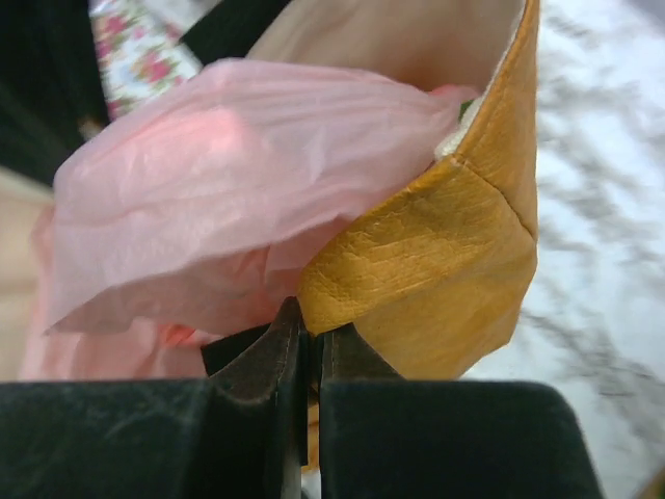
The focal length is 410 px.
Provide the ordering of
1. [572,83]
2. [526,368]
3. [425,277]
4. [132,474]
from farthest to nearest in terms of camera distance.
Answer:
[572,83], [526,368], [425,277], [132,474]

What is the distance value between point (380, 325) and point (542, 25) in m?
0.553

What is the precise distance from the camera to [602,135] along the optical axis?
49.3 cm

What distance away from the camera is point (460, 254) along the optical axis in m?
0.123

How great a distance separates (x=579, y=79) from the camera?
0.504 metres

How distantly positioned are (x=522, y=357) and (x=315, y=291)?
421mm

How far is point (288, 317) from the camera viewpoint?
4.66 inches

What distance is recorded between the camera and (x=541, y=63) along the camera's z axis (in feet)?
1.666

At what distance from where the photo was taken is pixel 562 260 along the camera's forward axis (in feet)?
1.549

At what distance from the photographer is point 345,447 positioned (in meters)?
0.030

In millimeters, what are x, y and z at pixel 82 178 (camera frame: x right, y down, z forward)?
(-92, -27, 146)

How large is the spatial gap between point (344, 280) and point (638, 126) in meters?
0.554

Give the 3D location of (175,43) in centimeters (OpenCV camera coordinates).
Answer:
(-20.7, -26.9, 52.1)

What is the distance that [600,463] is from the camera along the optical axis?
0.439m

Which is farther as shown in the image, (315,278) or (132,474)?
(315,278)

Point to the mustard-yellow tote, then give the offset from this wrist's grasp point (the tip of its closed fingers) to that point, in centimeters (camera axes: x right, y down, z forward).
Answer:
(436,260), offset (3.6, -1.7, -2.9)

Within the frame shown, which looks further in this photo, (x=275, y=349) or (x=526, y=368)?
(x=526, y=368)

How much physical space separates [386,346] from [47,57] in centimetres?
13.9
